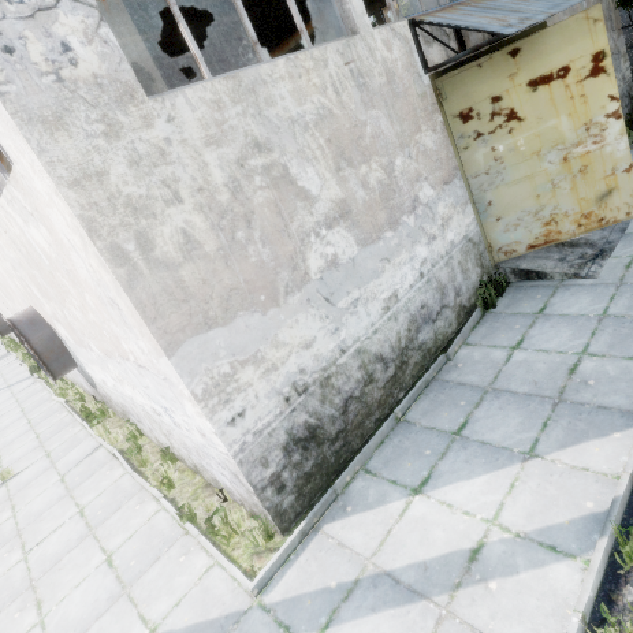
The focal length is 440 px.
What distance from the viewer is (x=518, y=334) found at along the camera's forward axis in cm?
736

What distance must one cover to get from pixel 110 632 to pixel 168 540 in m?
1.22

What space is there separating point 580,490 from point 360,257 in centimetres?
398

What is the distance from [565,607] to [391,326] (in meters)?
4.11

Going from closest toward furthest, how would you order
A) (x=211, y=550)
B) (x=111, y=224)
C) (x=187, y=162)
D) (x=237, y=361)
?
(x=111, y=224), (x=187, y=162), (x=237, y=361), (x=211, y=550)

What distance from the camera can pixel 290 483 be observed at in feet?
19.6

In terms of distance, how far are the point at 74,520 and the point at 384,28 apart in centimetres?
1031

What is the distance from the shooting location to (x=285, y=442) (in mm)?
5898

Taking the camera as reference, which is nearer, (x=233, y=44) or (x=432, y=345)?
(x=432, y=345)

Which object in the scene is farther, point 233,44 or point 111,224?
point 233,44

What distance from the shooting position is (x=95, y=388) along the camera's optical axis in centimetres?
1225

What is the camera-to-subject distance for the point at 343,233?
6.42 m

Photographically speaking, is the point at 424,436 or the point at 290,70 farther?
the point at 424,436

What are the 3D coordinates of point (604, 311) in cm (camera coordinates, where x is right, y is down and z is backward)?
(464, -11, -688)

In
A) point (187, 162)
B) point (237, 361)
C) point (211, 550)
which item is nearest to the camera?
point (187, 162)

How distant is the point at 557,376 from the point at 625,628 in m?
3.35

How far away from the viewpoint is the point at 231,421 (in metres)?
5.40

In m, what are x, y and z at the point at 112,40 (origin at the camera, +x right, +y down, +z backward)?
(-2.09, -2.85, -4.37)

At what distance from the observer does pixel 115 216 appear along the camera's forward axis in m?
4.48

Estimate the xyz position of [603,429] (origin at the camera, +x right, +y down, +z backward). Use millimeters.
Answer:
(3362, 1307, -5117)

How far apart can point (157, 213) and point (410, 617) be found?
479 centimetres

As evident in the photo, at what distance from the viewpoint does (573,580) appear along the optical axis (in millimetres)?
4012

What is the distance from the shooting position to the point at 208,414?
17.1 feet
